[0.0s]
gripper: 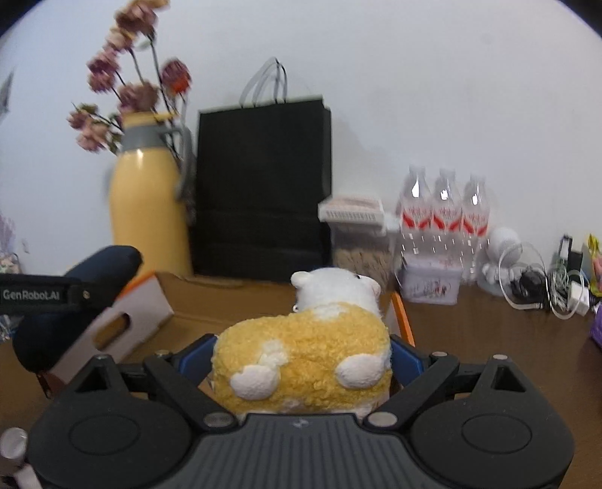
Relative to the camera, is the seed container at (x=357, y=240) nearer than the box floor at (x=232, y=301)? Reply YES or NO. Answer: NO.
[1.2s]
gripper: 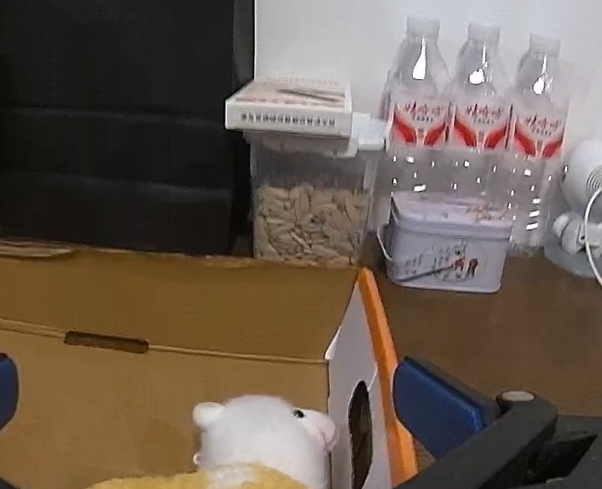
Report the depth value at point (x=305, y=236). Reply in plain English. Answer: Point (x=305, y=236) lies at roughly 0.494 m from the camera.
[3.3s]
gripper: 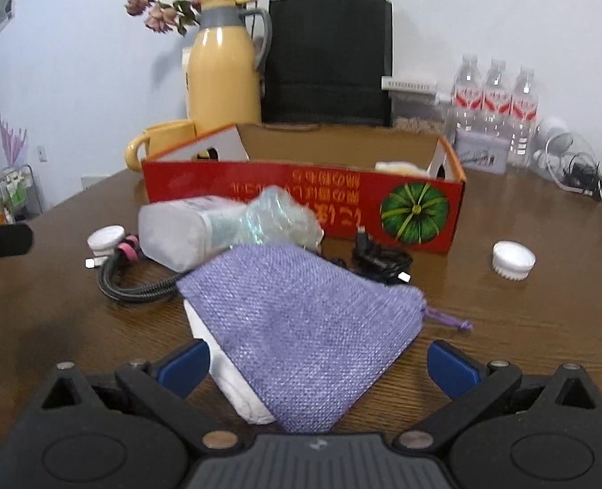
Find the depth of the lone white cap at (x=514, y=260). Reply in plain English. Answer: By my estimate, the lone white cap at (x=514, y=260) is 0.243 m from the camera.
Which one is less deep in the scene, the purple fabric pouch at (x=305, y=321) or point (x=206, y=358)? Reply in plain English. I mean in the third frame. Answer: Comparing the purple fabric pouch at (x=305, y=321) with point (x=206, y=358), the nearer to the camera is point (x=206, y=358).
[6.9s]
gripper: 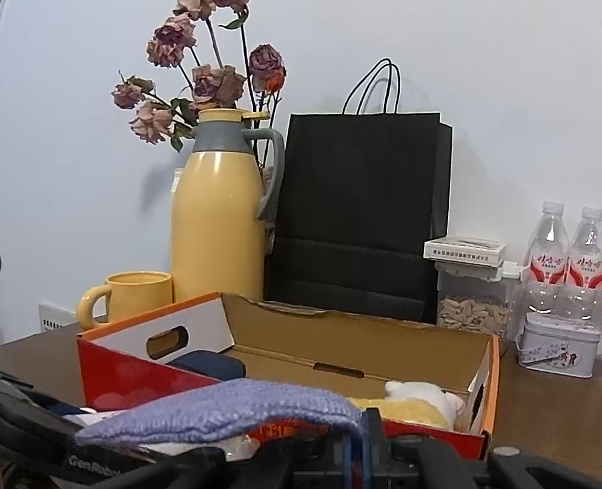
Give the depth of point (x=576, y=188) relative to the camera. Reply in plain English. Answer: Seen from the camera, point (x=576, y=188) lies at a depth of 0.595 m.
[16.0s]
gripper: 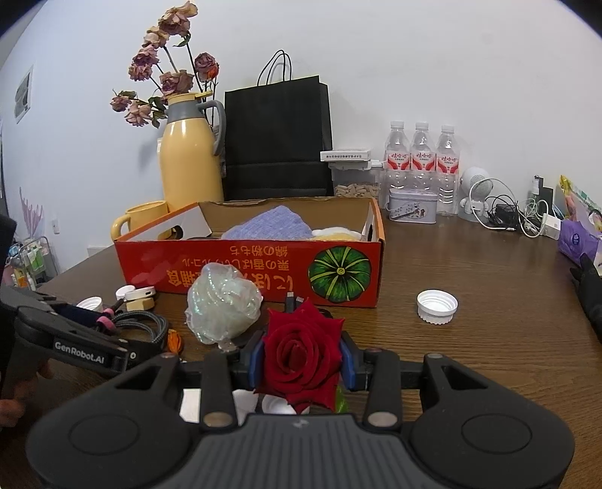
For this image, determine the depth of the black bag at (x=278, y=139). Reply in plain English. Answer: Seen from the camera, the black bag at (x=278, y=139) lies at a depth of 0.594 m.
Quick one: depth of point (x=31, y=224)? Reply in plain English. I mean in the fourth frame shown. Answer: Point (x=31, y=224) sits 1.302 m from the camera.
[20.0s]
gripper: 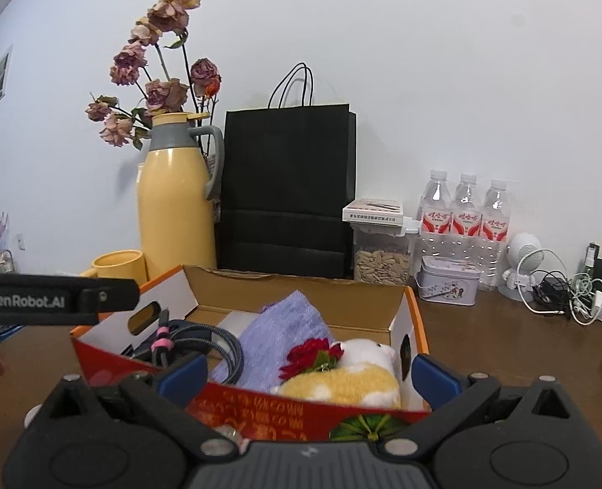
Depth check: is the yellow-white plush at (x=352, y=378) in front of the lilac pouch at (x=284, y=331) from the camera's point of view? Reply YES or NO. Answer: YES.
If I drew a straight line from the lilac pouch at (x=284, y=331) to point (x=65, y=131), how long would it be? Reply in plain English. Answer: Taking depth into account, the lilac pouch at (x=284, y=331) and point (x=65, y=131) are 1.144 m apart.
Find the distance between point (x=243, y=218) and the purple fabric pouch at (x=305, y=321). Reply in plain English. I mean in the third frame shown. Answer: Measured in 3D, the distance from point (x=243, y=218) to the purple fabric pouch at (x=305, y=321) is 0.116 m.
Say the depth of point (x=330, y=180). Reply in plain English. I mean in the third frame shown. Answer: From the lens, point (x=330, y=180) is about 0.279 m away.
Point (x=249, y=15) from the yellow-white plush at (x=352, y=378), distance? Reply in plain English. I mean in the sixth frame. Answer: The distance of point (x=249, y=15) from the yellow-white plush at (x=352, y=378) is about 0.783 m.
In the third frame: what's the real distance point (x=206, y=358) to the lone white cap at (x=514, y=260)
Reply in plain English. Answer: The 3D distance between point (x=206, y=358) and the lone white cap at (x=514, y=260) comes to 0.252 m.
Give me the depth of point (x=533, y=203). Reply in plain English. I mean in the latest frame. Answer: Seen from the camera, point (x=533, y=203) lies at a depth of 0.526 m.
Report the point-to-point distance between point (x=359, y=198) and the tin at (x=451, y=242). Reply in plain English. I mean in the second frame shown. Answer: The actual distance between point (x=359, y=198) and the tin at (x=451, y=242) is close to 0.087 m.
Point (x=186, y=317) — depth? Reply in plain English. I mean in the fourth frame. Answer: Point (x=186, y=317) lies at roughly 0.482 m from the camera.
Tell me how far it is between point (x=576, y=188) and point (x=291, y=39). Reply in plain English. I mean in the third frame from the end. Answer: The Euclidean distance from point (x=576, y=188) to point (x=291, y=39) measures 0.579 m.
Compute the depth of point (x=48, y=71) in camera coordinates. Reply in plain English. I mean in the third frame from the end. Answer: The range from the camera to point (x=48, y=71) is 1.242 m.
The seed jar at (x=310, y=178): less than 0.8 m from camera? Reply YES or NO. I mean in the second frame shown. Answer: YES.
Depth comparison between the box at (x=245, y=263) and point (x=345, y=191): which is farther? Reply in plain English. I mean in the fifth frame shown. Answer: Of the box at (x=245, y=263) and point (x=345, y=191), the one with the larger depth is point (x=345, y=191).
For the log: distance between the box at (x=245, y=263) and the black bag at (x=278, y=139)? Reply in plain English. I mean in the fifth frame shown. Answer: The distance of the box at (x=245, y=263) from the black bag at (x=278, y=139) is about 0.434 m.
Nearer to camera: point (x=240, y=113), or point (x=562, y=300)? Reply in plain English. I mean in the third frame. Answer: Of point (x=562, y=300) and point (x=240, y=113), the one nearer the lens is point (x=562, y=300).
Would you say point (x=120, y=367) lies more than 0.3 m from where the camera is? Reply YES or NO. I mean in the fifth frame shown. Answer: NO.
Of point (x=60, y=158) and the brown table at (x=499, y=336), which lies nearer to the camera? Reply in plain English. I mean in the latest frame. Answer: Of point (x=60, y=158) and the brown table at (x=499, y=336), the shallower in depth is the brown table at (x=499, y=336).
